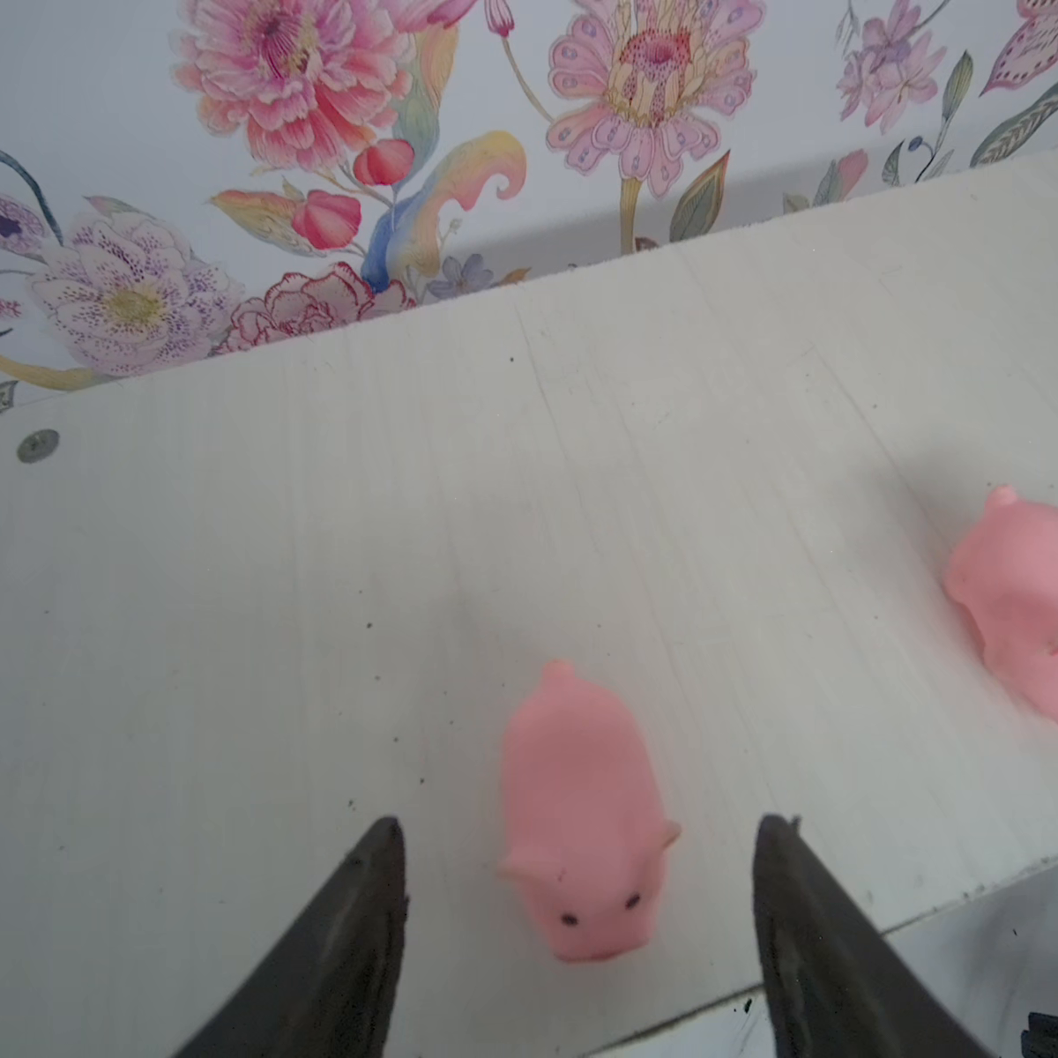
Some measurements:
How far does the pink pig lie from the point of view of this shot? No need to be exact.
about 11 centimeters

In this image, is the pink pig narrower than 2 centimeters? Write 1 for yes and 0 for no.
0

